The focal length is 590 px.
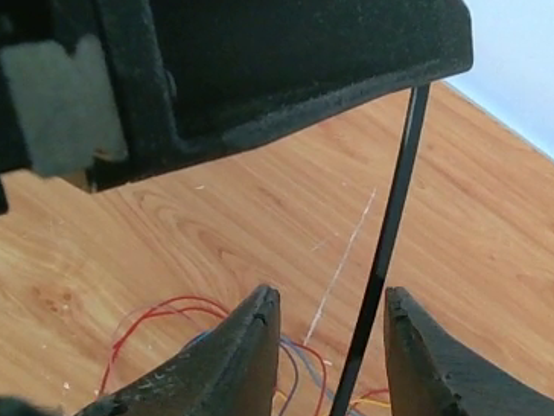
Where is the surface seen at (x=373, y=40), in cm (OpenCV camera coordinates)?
(1.6, -2.8, 9.9)

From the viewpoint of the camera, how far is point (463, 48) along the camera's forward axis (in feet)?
0.37

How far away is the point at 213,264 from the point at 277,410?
11.4 cm

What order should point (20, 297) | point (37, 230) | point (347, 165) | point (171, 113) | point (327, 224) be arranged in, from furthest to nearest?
point (347, 165)
point (327, 224)
point (37, 230)
point (20, 297)
point (171, 113)

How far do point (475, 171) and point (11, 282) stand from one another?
1.359ft

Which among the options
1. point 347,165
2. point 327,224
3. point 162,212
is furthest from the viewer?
point 347,165

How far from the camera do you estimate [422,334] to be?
10.6 centimetres

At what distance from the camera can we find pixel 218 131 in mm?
75

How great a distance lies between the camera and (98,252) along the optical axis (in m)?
0.42

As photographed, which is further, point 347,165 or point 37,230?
point 347,165

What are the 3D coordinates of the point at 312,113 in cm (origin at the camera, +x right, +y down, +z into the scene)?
(0.5, -1.4, 8.8)

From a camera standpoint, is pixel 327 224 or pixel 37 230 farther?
pixel 327 224

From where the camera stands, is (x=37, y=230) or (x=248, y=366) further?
(x=37, y=230)

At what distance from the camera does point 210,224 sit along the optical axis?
45.6 centimetres

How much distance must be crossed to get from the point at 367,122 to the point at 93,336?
0.31m

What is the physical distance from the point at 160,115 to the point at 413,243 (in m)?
0.46

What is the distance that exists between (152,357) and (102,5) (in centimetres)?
35.5

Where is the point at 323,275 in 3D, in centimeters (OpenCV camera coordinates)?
(3.7, 5.2, 45.8)

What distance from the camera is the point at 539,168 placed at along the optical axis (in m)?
0.60

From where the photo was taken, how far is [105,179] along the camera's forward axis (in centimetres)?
6.5

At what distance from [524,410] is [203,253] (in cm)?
37.8

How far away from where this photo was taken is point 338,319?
44.1 centimetres

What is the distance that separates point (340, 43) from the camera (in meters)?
0.10
